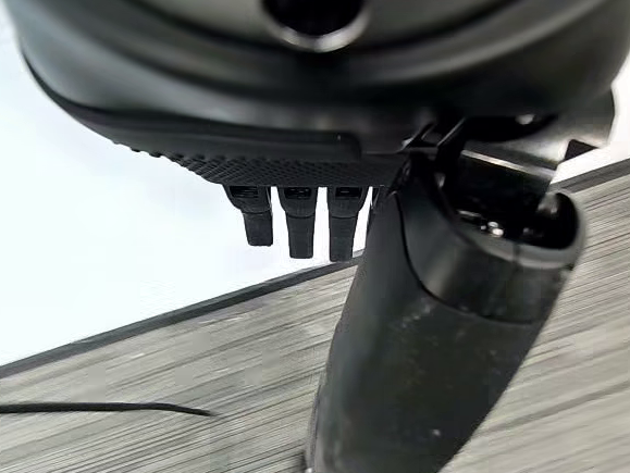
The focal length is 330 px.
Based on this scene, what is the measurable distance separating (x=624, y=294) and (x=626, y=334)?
2.66 inches

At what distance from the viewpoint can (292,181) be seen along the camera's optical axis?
91 mm

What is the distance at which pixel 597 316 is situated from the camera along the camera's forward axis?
53.9 centimetres

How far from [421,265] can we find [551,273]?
20mm

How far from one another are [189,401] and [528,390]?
0.562 metres

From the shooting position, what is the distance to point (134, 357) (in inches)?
23.52

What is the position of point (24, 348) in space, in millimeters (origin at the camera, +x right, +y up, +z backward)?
(-523, -202, -618)

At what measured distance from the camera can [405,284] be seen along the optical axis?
6.0cm

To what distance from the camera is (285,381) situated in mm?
565

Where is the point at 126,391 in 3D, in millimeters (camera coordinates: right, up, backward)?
(-323, -268, -585)

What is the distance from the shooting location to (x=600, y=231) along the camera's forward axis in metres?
0.573

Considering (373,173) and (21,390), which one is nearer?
(373,173)

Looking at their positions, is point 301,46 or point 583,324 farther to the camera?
point 583,324

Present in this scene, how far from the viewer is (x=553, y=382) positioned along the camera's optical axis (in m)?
0.522

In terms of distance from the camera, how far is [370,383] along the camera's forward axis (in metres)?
0.072

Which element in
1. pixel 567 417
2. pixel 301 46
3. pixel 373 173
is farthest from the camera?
pixel 567 417

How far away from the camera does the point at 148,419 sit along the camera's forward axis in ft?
1.872

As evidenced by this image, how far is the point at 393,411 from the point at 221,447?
1.945ft

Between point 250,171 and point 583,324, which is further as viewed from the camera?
point 583,324

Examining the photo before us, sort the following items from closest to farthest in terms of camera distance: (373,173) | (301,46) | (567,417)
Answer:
(301,46)
(373,173)
(567,417)

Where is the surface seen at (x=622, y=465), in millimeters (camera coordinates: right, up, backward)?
(481, -359, -483)

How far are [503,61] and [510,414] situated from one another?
635mm

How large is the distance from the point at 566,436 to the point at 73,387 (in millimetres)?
826
